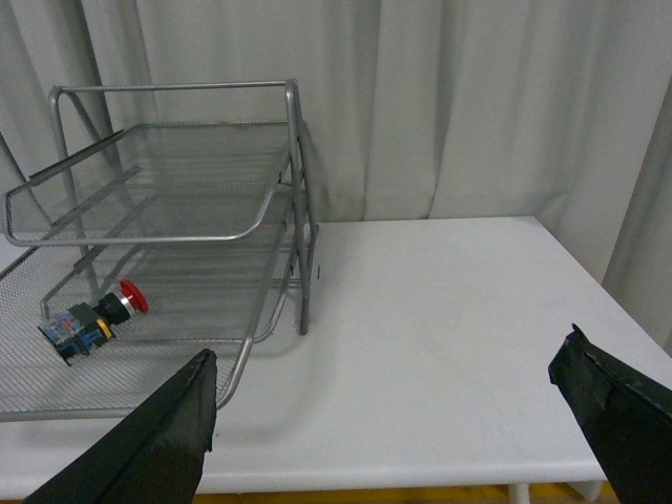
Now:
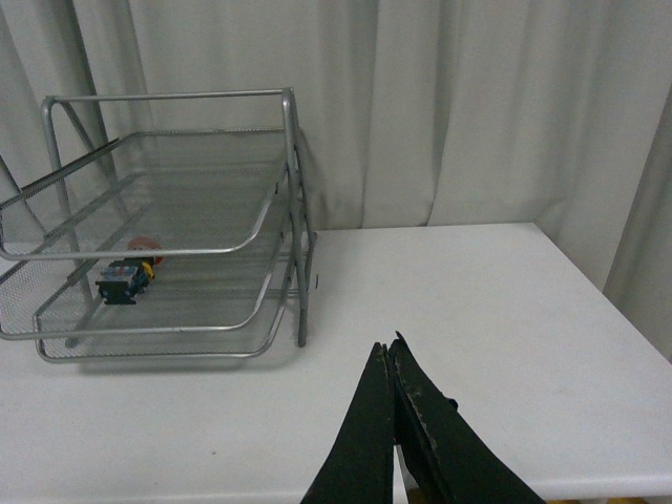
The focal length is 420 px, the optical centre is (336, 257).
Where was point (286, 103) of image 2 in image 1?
[289, 94]
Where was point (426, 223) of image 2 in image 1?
[427, 216]
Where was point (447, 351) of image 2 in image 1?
[446, 339]
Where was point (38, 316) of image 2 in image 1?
[45, 303]
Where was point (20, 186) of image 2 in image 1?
[26, 174]
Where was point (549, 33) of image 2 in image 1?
[551, 26]
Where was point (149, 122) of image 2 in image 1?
[154, 113]
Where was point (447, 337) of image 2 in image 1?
[447, 326]
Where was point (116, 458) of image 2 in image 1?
hidden
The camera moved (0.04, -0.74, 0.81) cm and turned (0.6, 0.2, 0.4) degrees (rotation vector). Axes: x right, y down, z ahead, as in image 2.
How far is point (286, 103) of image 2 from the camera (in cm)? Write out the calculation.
In image 1: (289, 94)
Lens distortion: small
Corrected for the turn = (289, 94) rotated by (-0.6, -0.2, -0.4) degrees = (287, 99)
Parallax in y = 99 - 103 = -4 px, too small to triangulate
Depth by eye ≈ 46.5 cm
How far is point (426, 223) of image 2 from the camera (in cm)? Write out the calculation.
In image 1: (427, 216)
Lens distortion: small
Corrected for the turn = (427, 216) rotated by (-0.6, -0.2, -0.4) degrees = (425, 220)
Parallax in y = 220 - 223 = -3 px, too small to triangulate
Depth by eye ≈ 73.8 cm
